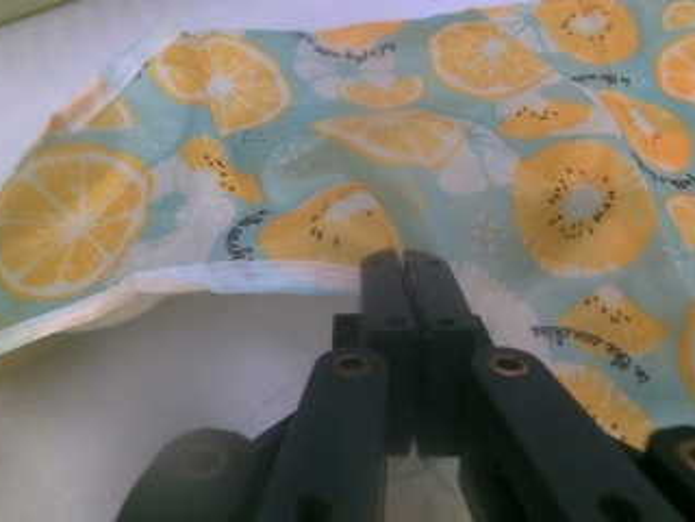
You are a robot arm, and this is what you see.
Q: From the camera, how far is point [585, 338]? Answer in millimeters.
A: The camera is 133 mm from point [585, 338].
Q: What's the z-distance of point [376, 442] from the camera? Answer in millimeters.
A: It's 55 mm away.
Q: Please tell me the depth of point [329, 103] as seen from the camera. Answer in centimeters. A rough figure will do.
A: Point [329, 103] sits about 18 cm away.
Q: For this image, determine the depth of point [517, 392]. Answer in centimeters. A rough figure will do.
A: Depth: 6 cm.
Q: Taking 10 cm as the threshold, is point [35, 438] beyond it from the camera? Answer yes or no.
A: yes
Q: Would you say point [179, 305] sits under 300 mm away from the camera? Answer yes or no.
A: yes
